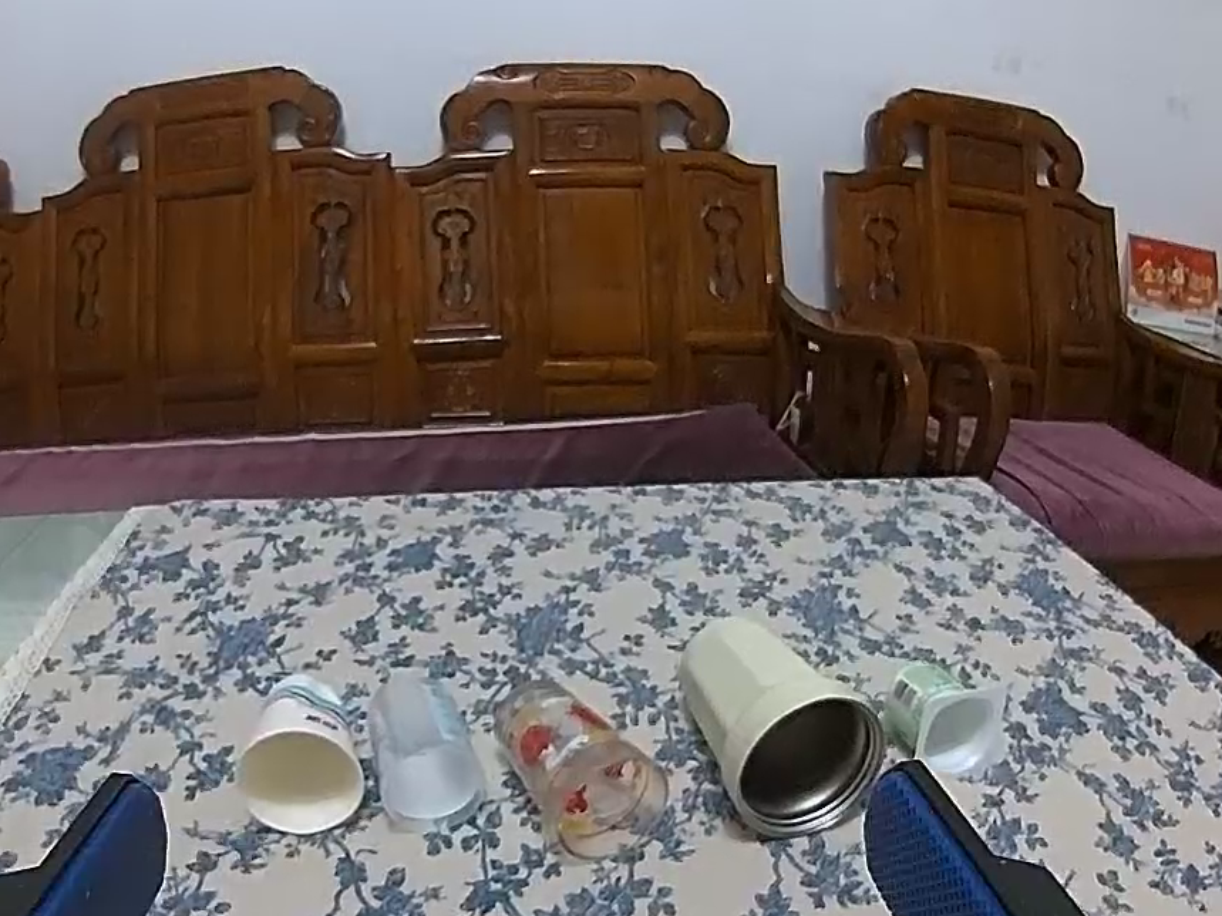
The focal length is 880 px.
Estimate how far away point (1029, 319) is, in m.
1.535
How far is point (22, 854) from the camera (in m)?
0.430
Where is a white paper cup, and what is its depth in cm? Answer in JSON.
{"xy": [302, 767], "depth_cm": 46.1}
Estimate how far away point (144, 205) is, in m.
1.469
